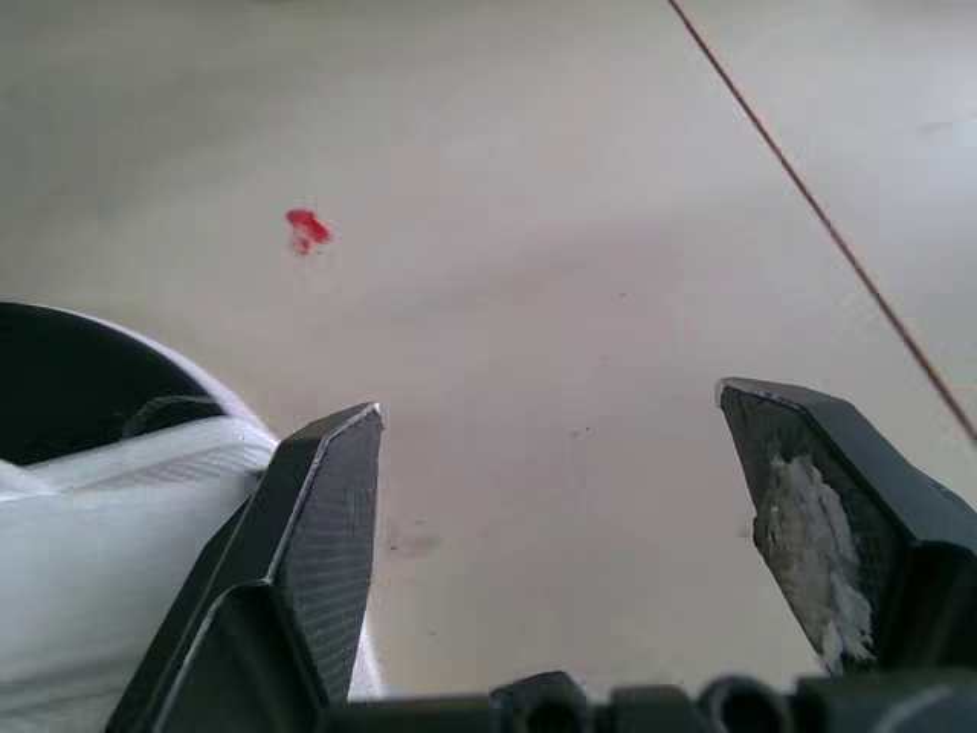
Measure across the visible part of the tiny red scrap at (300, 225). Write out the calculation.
Physical size ≈ 1.1 cm
Opposite edges: (290, 209), (313, 244)
Size in pixels = √((313 − 290)² + (244 − 209)²) = 42 px
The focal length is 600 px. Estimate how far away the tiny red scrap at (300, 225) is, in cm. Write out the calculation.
Depth = focal length × physical size ÷ size in pixels = 600 × 1.1 ÷ 42 = 15.7 cm
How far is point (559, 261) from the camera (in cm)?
15.6
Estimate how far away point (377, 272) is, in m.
0.150
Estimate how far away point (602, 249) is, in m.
0.158
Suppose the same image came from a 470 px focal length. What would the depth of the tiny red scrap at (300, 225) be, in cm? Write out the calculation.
Depth = focal length × physical size ÷ size in pixels = 470 × 1.1 ÷ 42 = 12.3 cm
